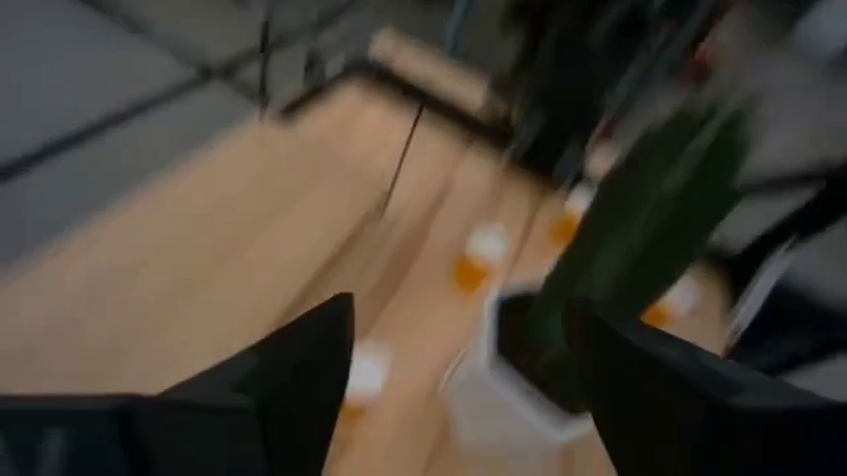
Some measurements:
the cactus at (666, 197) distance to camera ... 21.7 cm
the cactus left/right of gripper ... right
